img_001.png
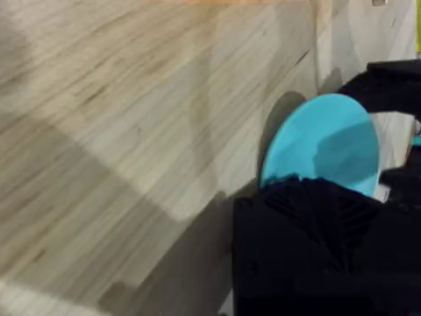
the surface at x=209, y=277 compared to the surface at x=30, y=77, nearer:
The surface at x=30, y=77
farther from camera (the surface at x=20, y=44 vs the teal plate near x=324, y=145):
The teal plate near x=324, y=145
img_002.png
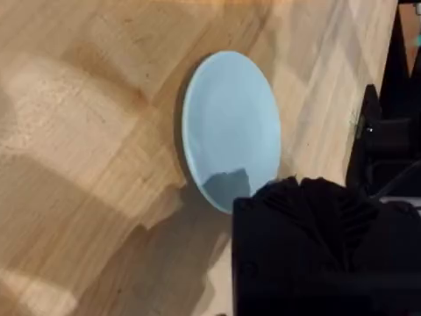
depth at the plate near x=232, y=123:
9 inches
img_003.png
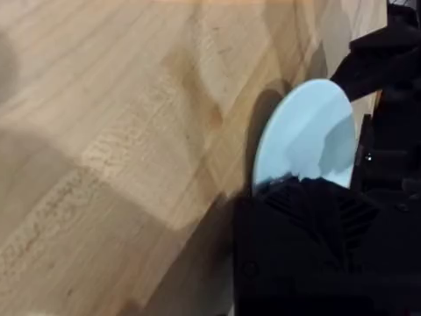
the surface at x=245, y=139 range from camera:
7 inches
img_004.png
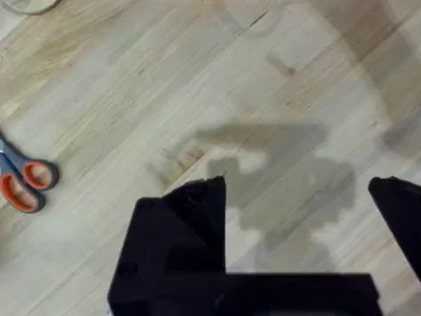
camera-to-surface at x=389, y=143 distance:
16 inches
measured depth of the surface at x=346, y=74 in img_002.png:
17 inches
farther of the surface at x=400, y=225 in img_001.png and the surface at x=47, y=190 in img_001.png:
The surface at x=400, y=225 in img_001.png
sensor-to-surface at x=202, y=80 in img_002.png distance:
8 inches
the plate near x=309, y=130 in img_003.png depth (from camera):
8 inches
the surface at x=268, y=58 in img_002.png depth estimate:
11 inches
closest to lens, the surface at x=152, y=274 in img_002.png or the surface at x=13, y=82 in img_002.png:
The surface at x=13, y=82 in img_002.png
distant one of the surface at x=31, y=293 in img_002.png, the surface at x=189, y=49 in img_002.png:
The surface at x=189, y=49 in img_002.png
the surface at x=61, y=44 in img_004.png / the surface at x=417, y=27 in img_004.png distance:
19 inches
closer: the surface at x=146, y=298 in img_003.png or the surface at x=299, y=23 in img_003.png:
The surface at x=146, y=298 in img_003.png
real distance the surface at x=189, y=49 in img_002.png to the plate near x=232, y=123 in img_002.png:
2 inches
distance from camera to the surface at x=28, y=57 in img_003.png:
3 inches
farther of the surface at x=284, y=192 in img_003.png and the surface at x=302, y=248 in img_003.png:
The surface at x=284, y=192 in img_003.png
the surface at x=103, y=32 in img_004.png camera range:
18 inches
